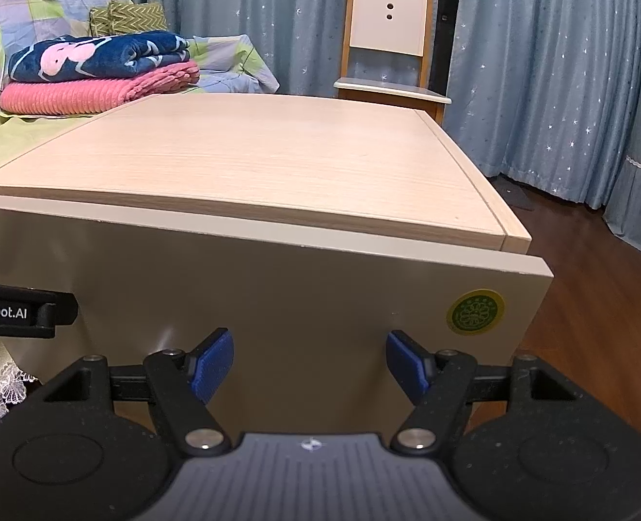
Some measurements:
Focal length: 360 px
Prompt: What's the extra depth of the round green sticker seen at (x=475, y=312) beyond the spot at (x=554, y=421)?
Response: 8.6 cm

Prompt: Depth ordering question: the spot at (x=540, y=161) in front of the spot at (x=470, y=32) relative to the camera? Reply YES or NO.
Response: NO

Prompt: What is the direct line distance between the spot at (x=104, y=287) and the round green sticker seen at (x=475, y=312)?
Response: 16.7 cm

Prompt: Let me know the depth of the spot at (x=324, y=154).
Response: 24.7 cm

Prompt: What's nearer the camera in this picture, the spot at (x=277, y=146) or the spot at (x=536, y=369)?
Response: The spot at (x=536, y=369)

Prompt: What distance separates the spot at (x=104, y=287) from the camera?
Response: 15.6 cm

